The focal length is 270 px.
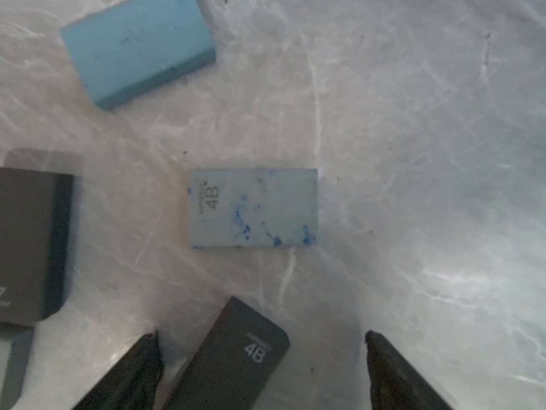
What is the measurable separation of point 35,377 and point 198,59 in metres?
0.12

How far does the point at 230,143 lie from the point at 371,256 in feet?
0.22

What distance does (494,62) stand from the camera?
11.1 cm

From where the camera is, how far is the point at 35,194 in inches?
3.29

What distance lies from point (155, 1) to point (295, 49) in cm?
5.0

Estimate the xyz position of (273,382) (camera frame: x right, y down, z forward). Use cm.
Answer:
(0.0, 6.1, 10.5)

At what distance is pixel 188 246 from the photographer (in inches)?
3.91

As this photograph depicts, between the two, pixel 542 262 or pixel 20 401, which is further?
pixel 542 262

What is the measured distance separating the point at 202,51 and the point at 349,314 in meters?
0.10

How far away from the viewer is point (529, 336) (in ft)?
0.38

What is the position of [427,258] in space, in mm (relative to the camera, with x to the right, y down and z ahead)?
(60, 19, 110)

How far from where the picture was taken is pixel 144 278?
0.10 metres

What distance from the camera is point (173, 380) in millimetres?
100

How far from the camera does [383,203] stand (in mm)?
107

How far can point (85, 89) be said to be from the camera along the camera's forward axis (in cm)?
8.5

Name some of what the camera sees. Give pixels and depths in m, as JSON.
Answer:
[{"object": "bench", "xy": [473, 167], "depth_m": 0.111}, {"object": "dark eraser", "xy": [223, 373], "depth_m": 0.093}]

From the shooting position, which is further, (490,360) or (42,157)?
(490,360)

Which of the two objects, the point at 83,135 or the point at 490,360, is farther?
the point at 490,360
